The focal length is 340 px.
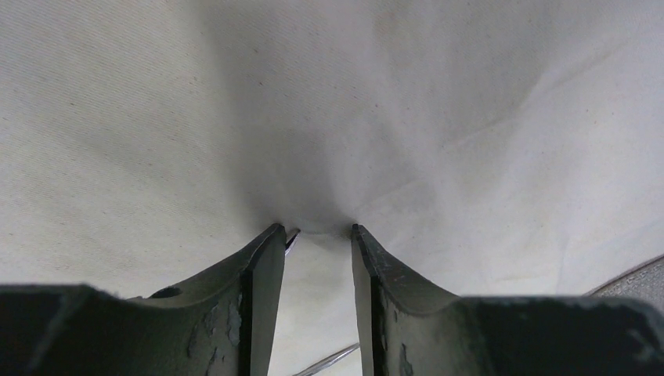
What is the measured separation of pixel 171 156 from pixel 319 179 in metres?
0.053

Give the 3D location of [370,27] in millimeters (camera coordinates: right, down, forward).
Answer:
(12, -48, 100)

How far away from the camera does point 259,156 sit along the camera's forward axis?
120mm

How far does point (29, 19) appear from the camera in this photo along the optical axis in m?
0.081

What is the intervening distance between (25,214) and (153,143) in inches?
2.08

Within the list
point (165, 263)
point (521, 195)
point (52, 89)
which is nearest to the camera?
point (52, 89)

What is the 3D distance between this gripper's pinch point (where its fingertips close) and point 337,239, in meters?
0.014

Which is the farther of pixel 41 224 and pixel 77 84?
pixel 41 224

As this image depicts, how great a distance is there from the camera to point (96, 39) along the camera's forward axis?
0.284 ft

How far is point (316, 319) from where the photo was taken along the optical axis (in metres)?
0.200

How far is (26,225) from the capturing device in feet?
0.383

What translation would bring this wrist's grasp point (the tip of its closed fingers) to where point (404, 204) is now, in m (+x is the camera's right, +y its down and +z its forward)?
(0.039, -0.011, 0.003)

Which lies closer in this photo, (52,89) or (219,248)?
(52,89)

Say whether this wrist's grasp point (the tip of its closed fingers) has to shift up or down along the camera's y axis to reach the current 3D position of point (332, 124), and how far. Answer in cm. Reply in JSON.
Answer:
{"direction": "up", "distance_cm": 4.1}

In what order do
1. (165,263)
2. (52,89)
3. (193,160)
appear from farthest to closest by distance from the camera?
(165,263) → (193,160) → (52,89)

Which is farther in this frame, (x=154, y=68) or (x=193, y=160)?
(x=193, y=160)

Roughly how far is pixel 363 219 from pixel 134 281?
0.342 feet

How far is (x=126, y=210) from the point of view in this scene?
0.400 ft

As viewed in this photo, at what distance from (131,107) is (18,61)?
26 mm

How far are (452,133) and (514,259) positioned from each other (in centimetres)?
11.8

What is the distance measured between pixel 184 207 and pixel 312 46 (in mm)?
75

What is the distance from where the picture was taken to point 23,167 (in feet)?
0.339

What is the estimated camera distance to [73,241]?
0.412ft

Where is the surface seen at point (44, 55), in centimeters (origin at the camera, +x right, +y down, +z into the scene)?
(-7.4, -3.5, 8.6)

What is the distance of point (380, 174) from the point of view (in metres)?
0.138

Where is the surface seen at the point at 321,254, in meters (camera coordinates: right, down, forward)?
(-0.005, 0.031, 0.162)

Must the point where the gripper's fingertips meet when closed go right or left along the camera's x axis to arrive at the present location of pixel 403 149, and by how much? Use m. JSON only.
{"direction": "right", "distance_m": 0.034}
